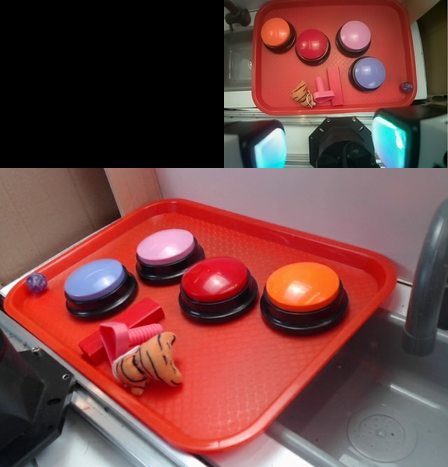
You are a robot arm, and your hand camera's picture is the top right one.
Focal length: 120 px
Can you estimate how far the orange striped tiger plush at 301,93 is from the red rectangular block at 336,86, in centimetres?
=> Estimated: 8.1 centimetres.
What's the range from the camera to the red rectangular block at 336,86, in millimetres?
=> 271 millimetres, roughly.
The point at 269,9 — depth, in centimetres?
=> It's about 28.1 centimetres away.
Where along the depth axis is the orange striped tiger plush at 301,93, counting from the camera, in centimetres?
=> It's about 24.2 centimetres away.
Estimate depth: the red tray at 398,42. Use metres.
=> Around 0.293 metres.
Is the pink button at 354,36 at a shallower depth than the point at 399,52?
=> Yes.
